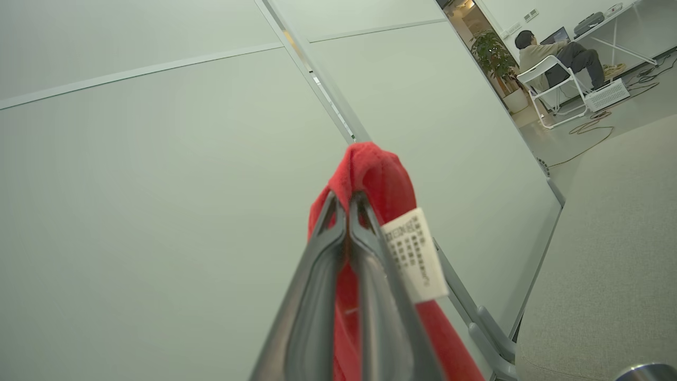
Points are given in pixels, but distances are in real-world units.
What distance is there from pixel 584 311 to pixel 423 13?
1.39 meters

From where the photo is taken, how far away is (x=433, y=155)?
93.5 centimetres

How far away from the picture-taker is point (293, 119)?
699mm

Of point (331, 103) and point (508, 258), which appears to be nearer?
point (331, 103)

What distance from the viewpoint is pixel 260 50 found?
718 millimetres

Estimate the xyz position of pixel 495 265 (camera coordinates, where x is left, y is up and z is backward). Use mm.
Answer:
(-554, -300, -900)

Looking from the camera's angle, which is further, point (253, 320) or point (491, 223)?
point (491, 223)

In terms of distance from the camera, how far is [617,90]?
235.1 cm

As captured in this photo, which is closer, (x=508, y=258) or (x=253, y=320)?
(x=253, y=320)

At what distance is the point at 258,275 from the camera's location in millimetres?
526

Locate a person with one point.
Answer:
(547, 50)

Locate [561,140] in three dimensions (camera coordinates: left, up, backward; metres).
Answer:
(-2.105, 0.385, -2.365)

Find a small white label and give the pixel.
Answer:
(415, 253)

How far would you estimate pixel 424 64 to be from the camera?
43.99 inches

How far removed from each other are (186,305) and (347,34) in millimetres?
963

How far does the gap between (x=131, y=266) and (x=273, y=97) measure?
0.49 metres

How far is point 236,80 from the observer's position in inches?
25.80

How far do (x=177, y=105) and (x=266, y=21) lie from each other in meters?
0.40

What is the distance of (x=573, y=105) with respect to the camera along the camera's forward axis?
3.07 metres
